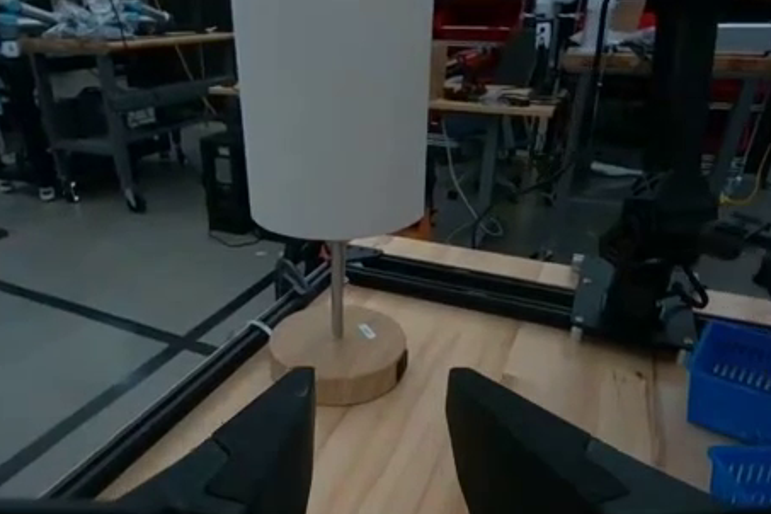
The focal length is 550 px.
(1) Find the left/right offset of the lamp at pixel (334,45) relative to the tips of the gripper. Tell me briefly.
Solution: Around 1.2 centimeters left.
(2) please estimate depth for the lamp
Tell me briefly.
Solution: The camera is 38.2 centimeters from the lamp.
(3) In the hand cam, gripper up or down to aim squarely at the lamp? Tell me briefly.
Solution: Up, in the image.
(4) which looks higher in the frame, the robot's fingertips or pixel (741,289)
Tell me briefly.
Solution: In the frame, pixel (741,289) appears higher than the robot's fingertips.
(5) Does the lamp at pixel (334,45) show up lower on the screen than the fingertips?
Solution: No.
